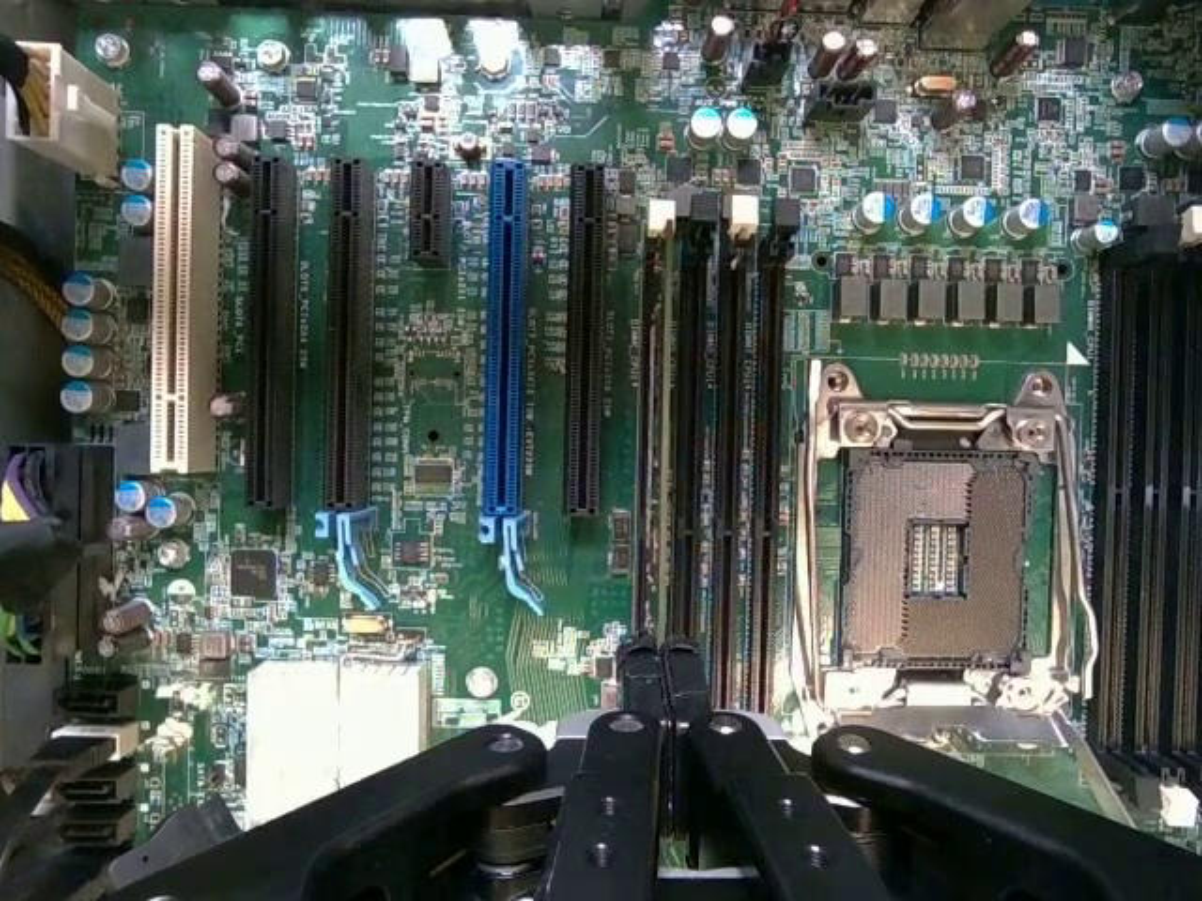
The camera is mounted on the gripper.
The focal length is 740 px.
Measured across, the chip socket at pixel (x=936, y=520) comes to 5 centimeters.
